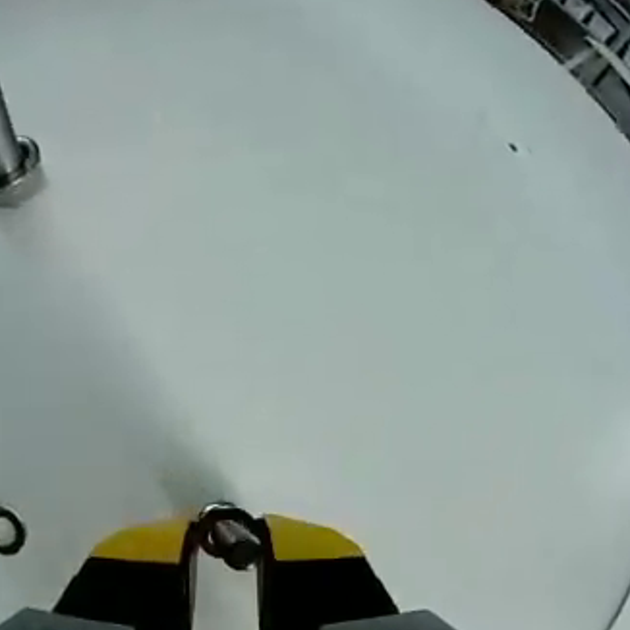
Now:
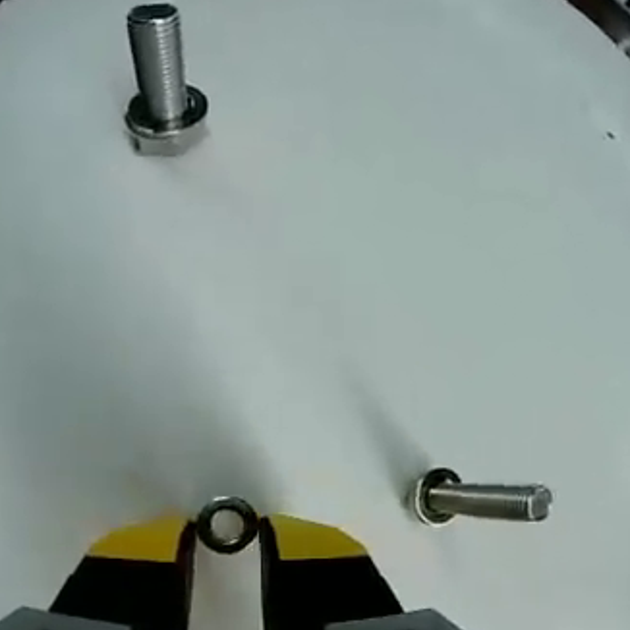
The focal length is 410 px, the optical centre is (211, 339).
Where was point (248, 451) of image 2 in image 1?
[42, 468]
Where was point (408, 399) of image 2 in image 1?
[192, 431]
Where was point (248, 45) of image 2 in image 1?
[112, 84]
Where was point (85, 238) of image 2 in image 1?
out of view
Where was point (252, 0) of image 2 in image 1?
[135, 33]
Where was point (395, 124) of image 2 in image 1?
[235, 157]
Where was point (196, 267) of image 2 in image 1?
[14, 309]
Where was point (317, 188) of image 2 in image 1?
[133, 230]
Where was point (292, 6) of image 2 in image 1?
[172, 37]
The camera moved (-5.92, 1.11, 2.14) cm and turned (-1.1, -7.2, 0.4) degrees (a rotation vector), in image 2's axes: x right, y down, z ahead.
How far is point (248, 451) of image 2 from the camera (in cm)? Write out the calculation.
Match in image 1: (42, 468)
Lens distortion: too large to triangulate
Depth ~ 13.2 cm
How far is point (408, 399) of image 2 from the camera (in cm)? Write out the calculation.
Match in image 1: (192, 431)
Lens distortion: too large to triangulate
Depth ~ 13.6 cm
